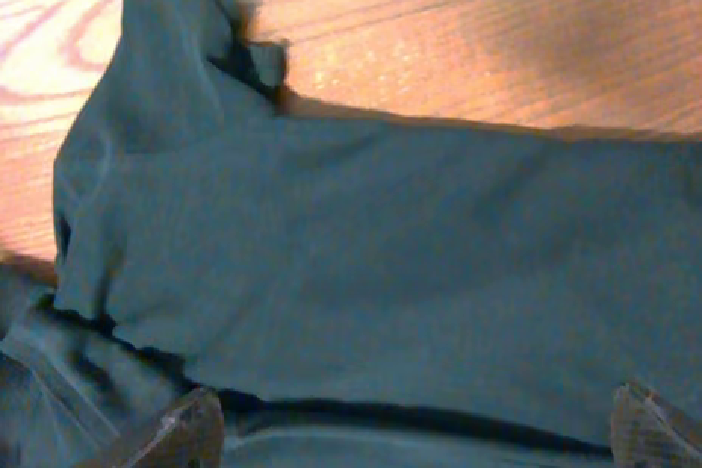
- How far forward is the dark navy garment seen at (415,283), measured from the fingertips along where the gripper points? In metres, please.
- Approx. 0.181 metres.
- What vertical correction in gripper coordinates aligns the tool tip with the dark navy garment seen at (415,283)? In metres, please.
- 0.069 metres down.
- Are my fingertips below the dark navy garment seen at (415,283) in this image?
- Yes.
